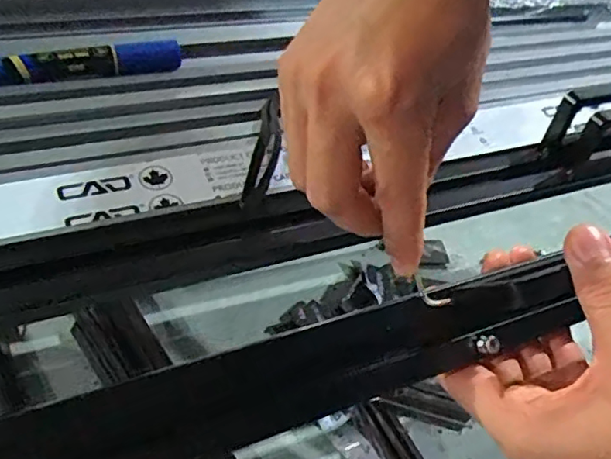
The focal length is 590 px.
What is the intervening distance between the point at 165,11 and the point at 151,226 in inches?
8.97

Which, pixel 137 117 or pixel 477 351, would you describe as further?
pixel 137 117

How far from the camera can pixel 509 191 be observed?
1.222ft

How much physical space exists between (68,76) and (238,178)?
0.133m

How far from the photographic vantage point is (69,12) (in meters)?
0.423

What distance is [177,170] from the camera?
1.073 ft

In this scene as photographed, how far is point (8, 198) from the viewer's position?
29.3 centimetres

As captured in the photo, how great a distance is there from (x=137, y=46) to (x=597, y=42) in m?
0.444

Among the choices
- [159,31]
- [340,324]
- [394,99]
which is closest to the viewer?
[394,99]

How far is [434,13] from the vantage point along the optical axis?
0.733ft

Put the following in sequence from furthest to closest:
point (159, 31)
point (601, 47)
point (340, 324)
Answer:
point (601, 47) → point (159, 31) → point (340, 324)

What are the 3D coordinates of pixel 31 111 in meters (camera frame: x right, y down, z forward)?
(-0.160, -0.069, 0.344)

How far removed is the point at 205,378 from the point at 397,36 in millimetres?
150

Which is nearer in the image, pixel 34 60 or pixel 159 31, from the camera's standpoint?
pixel 34 60

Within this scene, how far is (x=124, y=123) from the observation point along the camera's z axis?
360 millimetres

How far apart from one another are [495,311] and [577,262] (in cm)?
5.0

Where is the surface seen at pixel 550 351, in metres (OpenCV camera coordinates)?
(0.127, 0.063, 0.302)

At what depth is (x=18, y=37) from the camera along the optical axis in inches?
15.07

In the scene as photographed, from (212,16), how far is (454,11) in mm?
277

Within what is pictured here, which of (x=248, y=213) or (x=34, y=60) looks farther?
(x=34, y=60)

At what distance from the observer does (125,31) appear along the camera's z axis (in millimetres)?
408

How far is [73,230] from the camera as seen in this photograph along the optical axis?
289 mm

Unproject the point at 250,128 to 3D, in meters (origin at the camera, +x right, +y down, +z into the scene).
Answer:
(-0.035, -0.065, 0.377)
